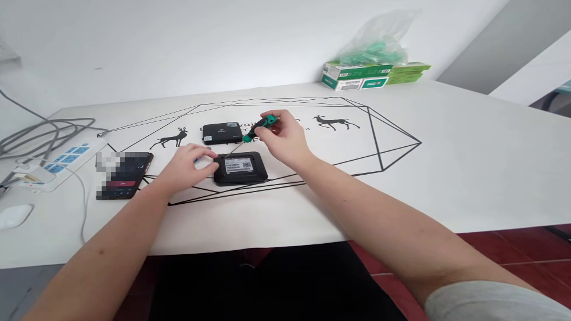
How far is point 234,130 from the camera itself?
49.0 cm

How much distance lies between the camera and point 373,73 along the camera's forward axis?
80.0 centimetres

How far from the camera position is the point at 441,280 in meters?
0.27

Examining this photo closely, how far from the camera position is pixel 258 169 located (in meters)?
0.39

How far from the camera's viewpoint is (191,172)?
0.29 metres

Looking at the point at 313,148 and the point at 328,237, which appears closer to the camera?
the point at 328,237

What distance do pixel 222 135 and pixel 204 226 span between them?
29.9 cm

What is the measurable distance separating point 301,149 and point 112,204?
0.38 meters

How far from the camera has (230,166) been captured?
1.236 ft

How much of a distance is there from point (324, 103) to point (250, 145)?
39.4cm

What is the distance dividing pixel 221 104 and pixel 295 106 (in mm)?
266

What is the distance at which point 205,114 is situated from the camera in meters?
0.58

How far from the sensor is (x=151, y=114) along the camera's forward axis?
0.56 metres

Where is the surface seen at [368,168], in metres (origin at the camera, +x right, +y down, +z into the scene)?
(0.159, 0.020, 0.461)

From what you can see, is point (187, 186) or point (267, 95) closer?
point (187, 186)

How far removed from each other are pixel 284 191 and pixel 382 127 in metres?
0.40

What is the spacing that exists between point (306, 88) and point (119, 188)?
807mm

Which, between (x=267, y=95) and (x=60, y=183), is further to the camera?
(x=267, y=95)

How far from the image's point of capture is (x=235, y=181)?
359 mm

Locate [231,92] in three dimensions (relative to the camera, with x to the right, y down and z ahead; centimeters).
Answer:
(-22.7, -39.1, 76.1)

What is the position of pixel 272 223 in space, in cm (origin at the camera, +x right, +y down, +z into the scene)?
(-2.4, 13.4, 31.1)
